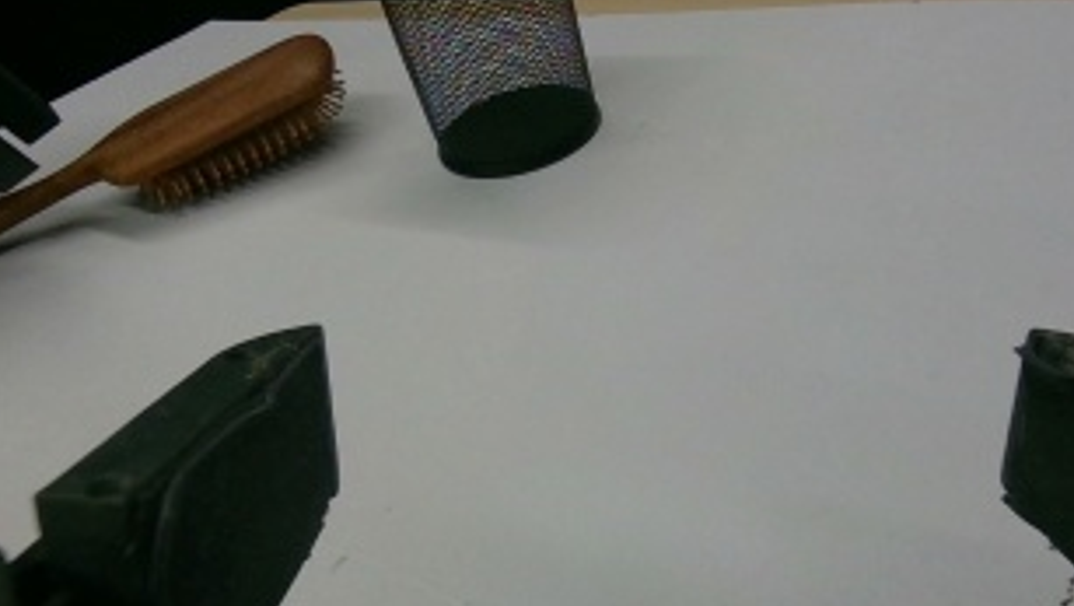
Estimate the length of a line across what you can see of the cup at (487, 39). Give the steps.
Physical size: about 7.5 cm
Edges: (403, 59), (573, 19)
Size in pixels = sqrt((573 - 403)^2 + (59 - 19)^2) = 175 px
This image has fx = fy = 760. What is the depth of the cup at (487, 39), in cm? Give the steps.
Distance = focal length * physical size / size in pixels = 760 * 7.5 / 175 = 32.6 cm
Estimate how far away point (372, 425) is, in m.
0.244
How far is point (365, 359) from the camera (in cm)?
27.1
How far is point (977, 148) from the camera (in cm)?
29.5
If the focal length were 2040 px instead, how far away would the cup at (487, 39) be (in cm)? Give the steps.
Distance = focal length * physical size / size in pixels = 2040 * 7.5 / 175 = 87.4 cm
